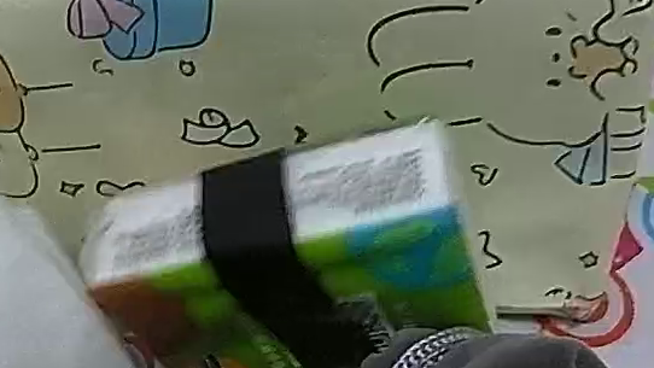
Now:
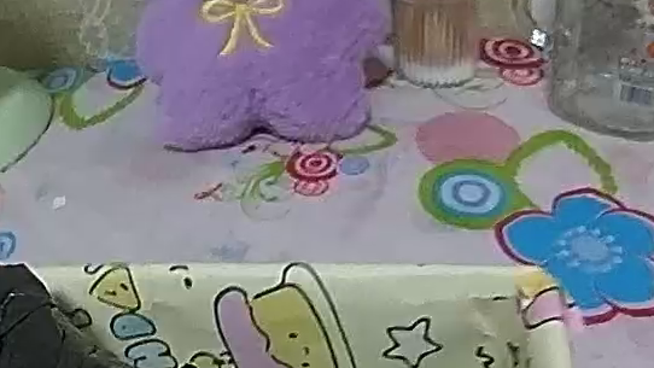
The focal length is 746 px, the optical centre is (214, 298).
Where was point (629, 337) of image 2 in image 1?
out of view
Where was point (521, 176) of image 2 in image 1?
out of view
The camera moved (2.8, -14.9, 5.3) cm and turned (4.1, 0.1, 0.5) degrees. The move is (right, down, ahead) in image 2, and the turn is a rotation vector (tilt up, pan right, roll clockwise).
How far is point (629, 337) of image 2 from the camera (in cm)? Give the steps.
In image 1: out of view, so can't triangulate
Depth ≈ 25.9 cm
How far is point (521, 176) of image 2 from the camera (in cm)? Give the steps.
In image 1: out of view, so can't triangulate
Depth ≈ 34.5 cm
